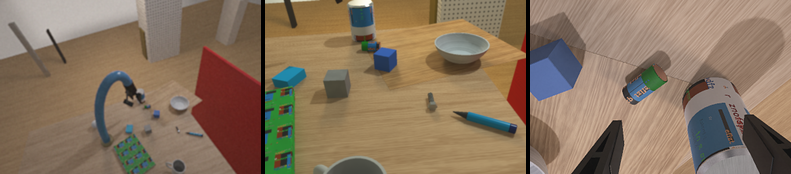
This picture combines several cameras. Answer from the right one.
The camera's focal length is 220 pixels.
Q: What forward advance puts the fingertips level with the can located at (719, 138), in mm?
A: Roughly 77 mm.
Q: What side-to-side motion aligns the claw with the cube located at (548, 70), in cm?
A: Left 11.7 cm.
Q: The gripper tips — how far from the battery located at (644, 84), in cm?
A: Roughly 14.6 cm.
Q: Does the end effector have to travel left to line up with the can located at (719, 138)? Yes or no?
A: No.
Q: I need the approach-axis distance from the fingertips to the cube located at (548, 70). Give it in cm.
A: Roughly 11.1 cm.
